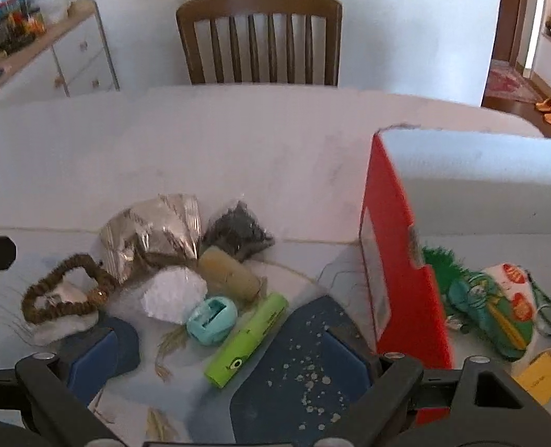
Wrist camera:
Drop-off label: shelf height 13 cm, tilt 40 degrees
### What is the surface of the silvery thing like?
Crumpled and shiny, like foil

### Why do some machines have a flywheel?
A flywheel stores rotational energy, which helps keep the machine's speed steady.

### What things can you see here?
A green stick-like object, a round teal item, a tan cylinder, crumpled silvery, white and dark pieces, a brown ring, a red box with colourful things inside, and a wooden chair.

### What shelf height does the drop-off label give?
13 cm

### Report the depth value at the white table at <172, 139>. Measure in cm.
Roughly 46.3 centimetres.

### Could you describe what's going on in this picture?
A cluster of small odds and ends sits on a pale table, next to an open box holding more items. Dark gripper parts show along the bottom edge, and a wooden chair stands behind the table.

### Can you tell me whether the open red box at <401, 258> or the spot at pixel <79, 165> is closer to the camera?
The open red box at <401, 258>.

